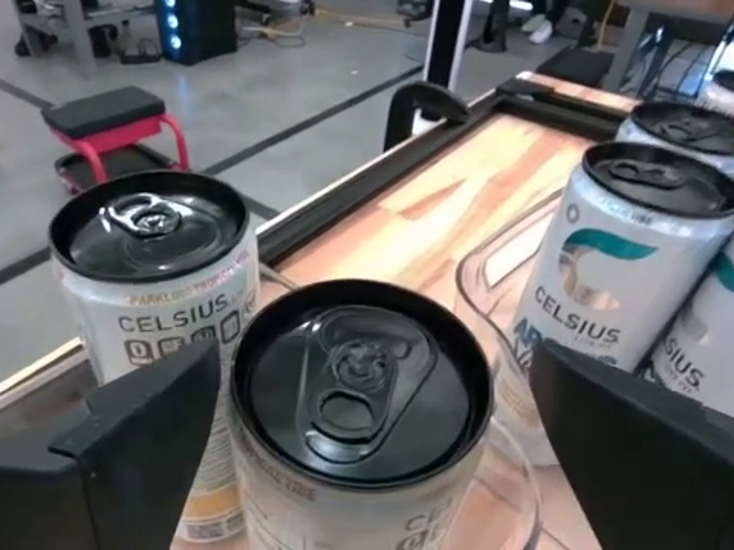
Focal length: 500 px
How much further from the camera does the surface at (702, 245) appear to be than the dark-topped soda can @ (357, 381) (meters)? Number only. 0.068
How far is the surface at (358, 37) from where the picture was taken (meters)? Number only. 3.862
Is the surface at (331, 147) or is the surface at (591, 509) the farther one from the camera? surface at (331, 147)
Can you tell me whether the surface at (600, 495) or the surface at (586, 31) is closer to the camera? surface at (600, 495)
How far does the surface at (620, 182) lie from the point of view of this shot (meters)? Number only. 0.185
